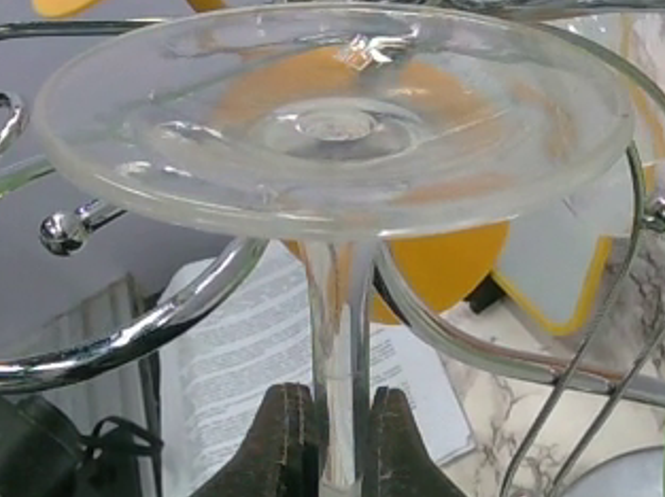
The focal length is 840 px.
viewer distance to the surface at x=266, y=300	26 in
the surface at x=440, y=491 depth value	4 in
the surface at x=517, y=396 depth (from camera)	19 in
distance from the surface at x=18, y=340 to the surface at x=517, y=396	20 in
